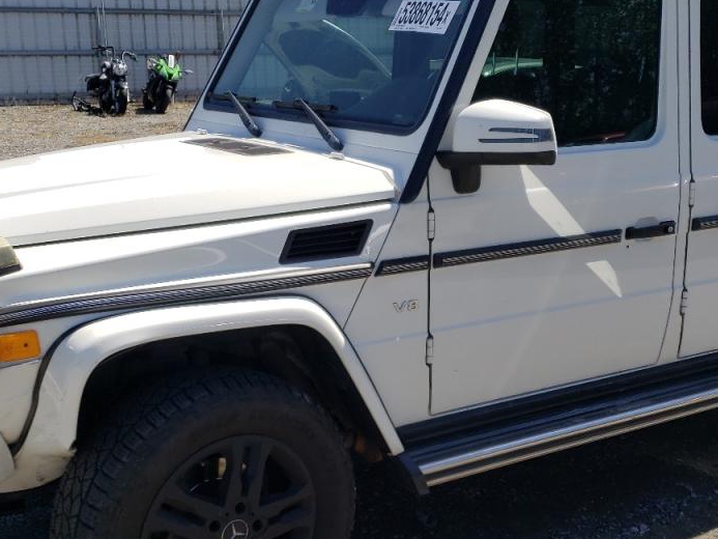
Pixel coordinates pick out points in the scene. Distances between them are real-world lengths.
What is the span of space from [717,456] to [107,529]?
121 inches

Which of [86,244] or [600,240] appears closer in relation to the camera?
[86,244]

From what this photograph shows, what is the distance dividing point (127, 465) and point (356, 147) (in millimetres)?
1341

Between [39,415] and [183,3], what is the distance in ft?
68.4

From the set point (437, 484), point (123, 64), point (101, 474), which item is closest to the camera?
point (101, 474)

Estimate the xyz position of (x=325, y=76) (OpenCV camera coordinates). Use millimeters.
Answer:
(-122, -721, 3922)

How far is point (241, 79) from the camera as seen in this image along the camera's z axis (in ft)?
14.6

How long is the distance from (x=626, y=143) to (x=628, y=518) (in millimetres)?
1541

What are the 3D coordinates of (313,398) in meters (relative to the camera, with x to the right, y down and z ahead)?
(-0.15, 0.42, 3.40)

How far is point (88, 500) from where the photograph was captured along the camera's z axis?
2.88m

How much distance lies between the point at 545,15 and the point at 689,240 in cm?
106

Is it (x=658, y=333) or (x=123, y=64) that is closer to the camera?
(x=658, y=333)

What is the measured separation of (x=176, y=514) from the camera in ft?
9.94

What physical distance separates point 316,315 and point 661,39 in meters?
1.75

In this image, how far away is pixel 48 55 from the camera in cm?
2132

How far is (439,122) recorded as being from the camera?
333 centimetres

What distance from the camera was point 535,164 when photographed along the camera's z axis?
127 inches

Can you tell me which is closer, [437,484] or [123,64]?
[437,484]

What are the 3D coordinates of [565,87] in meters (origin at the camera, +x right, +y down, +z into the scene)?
(0.73, -0.64, 3.66)

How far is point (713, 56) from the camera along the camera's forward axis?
3968 mm

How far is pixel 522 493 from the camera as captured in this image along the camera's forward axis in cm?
443

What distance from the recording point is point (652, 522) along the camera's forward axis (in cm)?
417

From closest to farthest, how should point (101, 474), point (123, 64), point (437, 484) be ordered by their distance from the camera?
point (101, 474) < point (437, 484) < point (123, 64)
